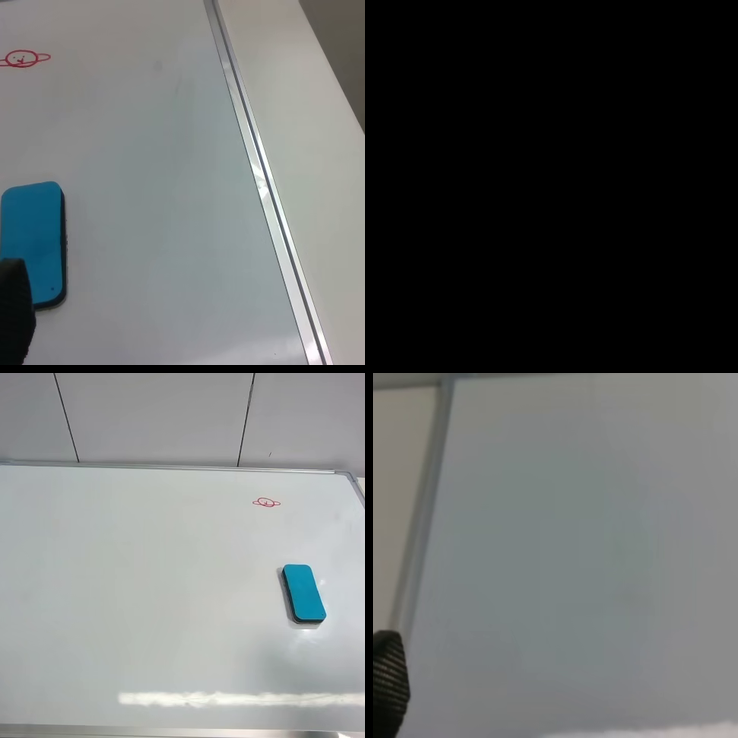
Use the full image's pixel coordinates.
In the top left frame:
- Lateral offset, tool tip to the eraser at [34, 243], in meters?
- left by 0.156 m
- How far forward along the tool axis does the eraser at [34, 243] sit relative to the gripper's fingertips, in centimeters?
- about 25.1 cm
